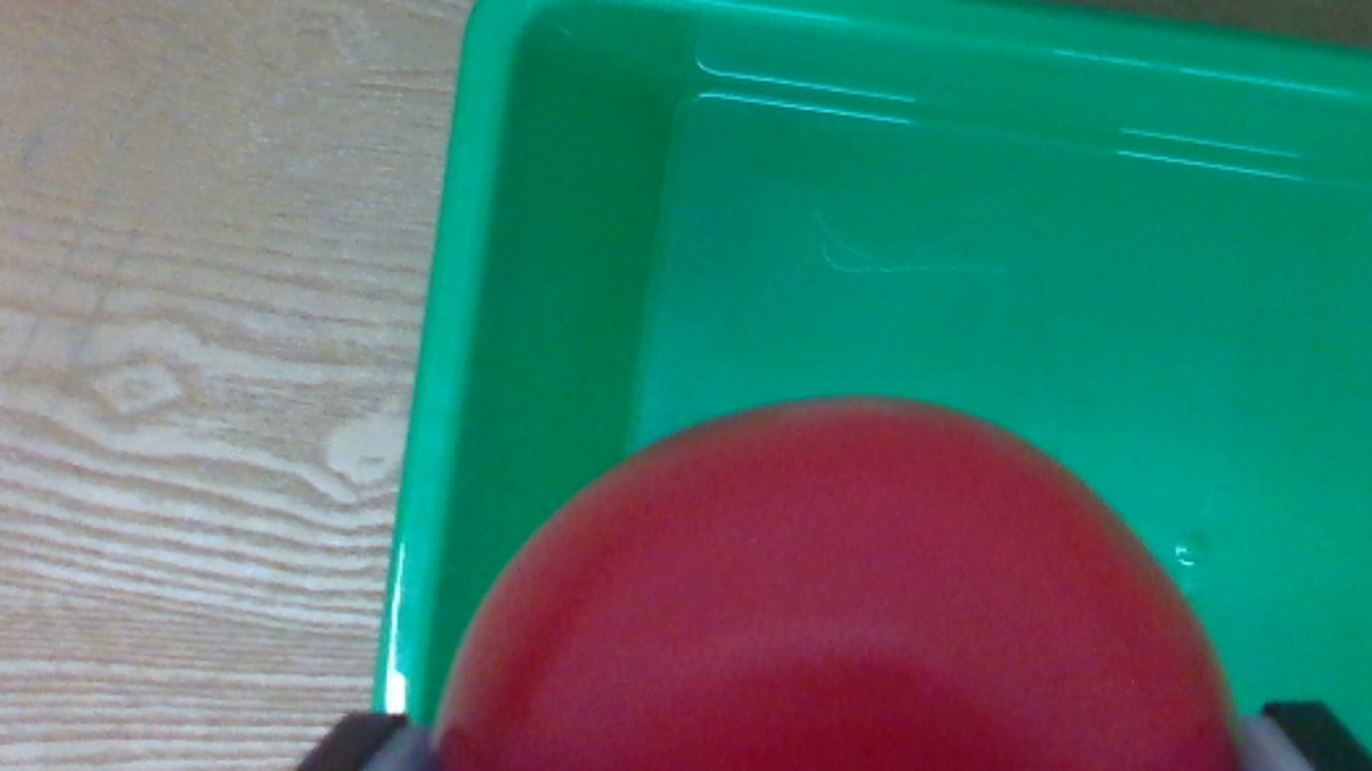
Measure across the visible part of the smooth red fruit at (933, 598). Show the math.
Real size ≈ 6.2 cm
Endpoints: (487, 598), (1182, 598)
Apparent size = 1182 - 487 = 695 px
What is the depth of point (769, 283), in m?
0.475
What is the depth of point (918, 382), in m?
0.475
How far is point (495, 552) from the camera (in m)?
0.384
